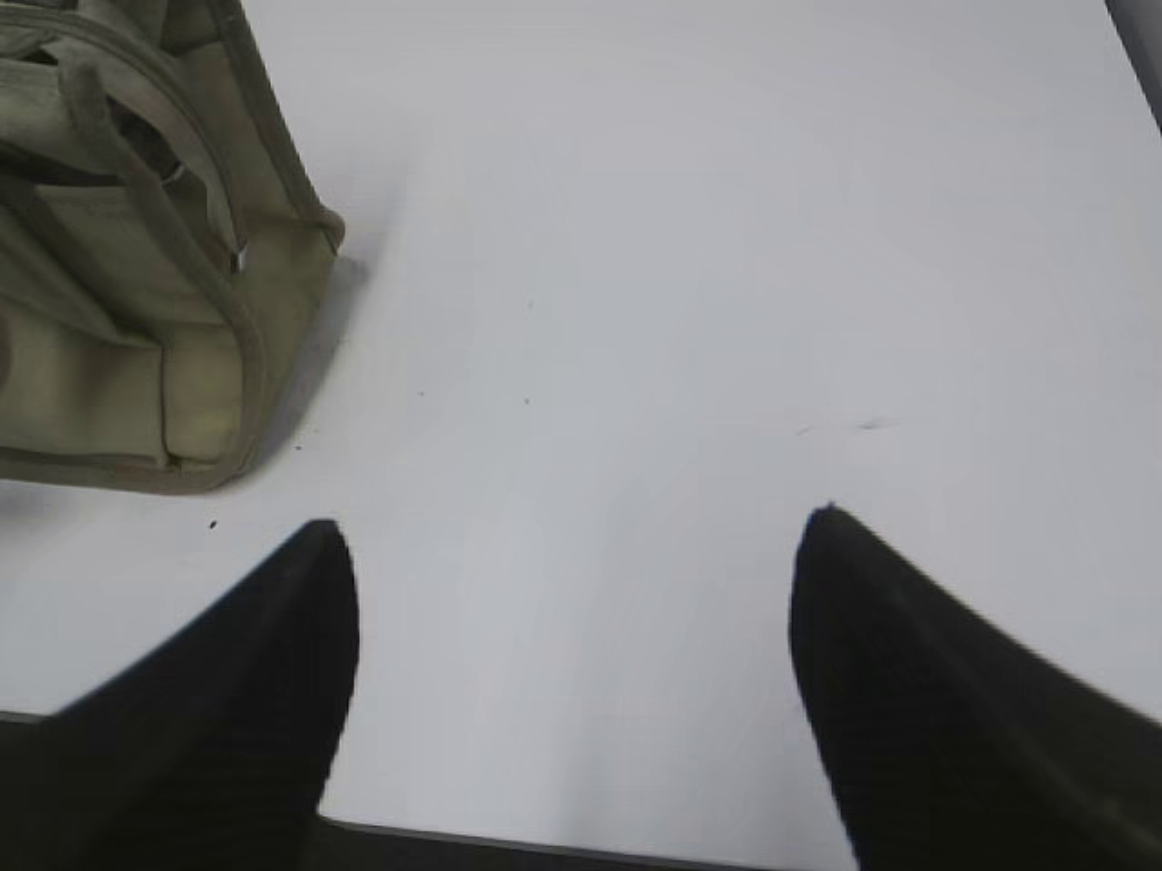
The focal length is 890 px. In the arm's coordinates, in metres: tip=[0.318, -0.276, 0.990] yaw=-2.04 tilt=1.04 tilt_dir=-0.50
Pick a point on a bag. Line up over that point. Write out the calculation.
Bag: pixel (128, 274)
Where the gripper would land: (538, 851)
Gap right in the image ~ -0.147 m
Gap up in the image ~ 0.173 m
Image right, in the arm's axes = (cos(yaw), sin(yaw)) = (cos(-2.04), sin(-2.04)) = (-0.452, -0.892)
Image up, in the arm's axes = (-sin(yaw), cos(yaw)) = (0.892, -0.452)
Move = gap right * image right + gap up * image up = -0.147 * (-0.452, -0.892) + 0.173 * (0.892, -0.452) = (0.221, 0.053) m
Target = tip + move = (0.318, -0.276) + (0.221, 0.053) = (0.539, -0.223) m
Distance to move = sqrt(0.221**2 + 0.053**2) = 0.227 m
Lined up to begin with (within 0.02 m)? 0.227 >= 0.02, so no
